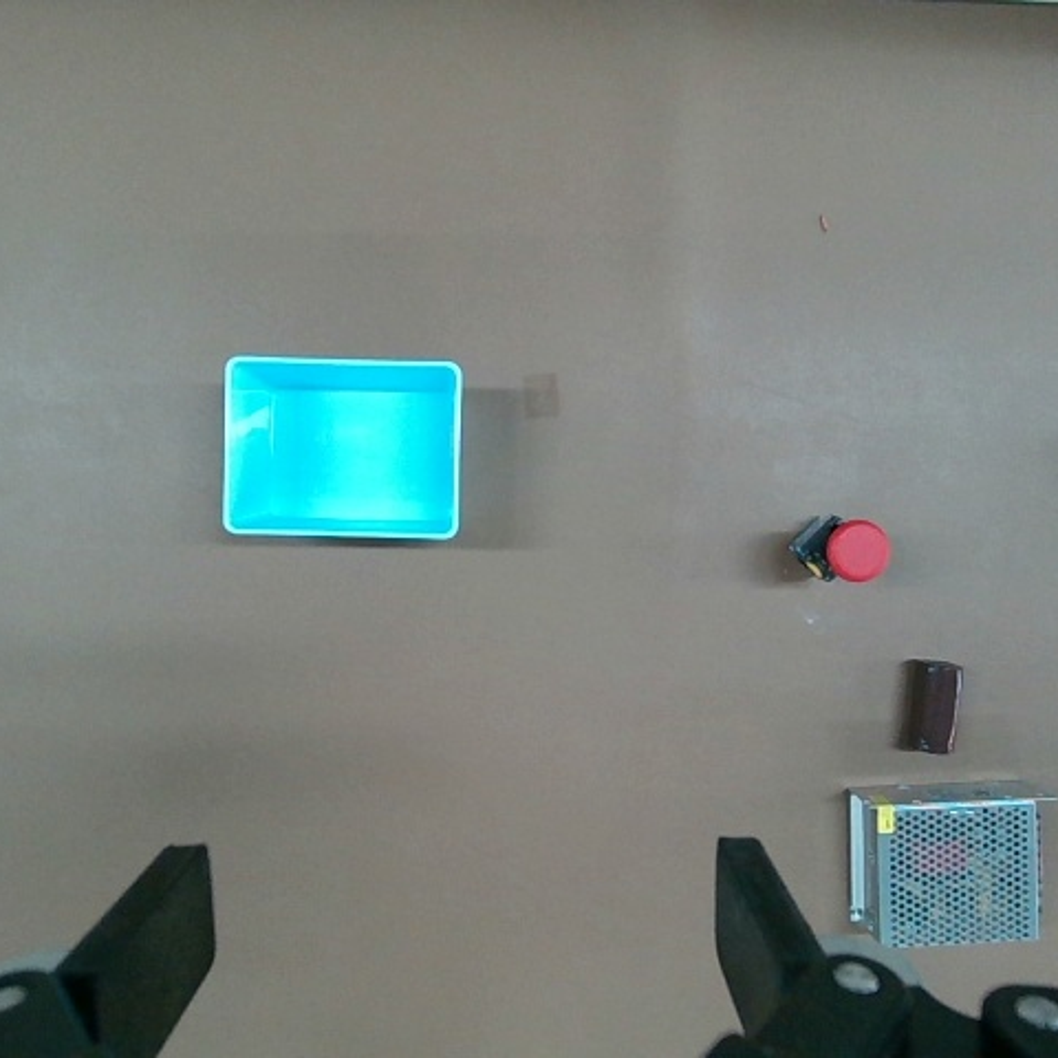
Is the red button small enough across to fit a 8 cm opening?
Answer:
Yes
